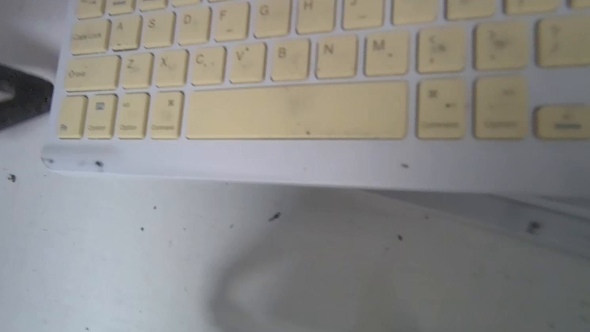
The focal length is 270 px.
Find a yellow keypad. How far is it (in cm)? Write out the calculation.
Location: (441, 123)
Opposite edges: (441, 138), (442, 79)
Size in the image = √((442 - 441)² + (138 - 79)²) = 59 px
Real size ≈ 1.8 cm
Depth = focal length · real size / size in the image = 270 · 1.8 / 59 = 8.2 cm
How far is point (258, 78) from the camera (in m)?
0.099
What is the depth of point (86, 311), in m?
0.131
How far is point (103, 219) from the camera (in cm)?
13.5
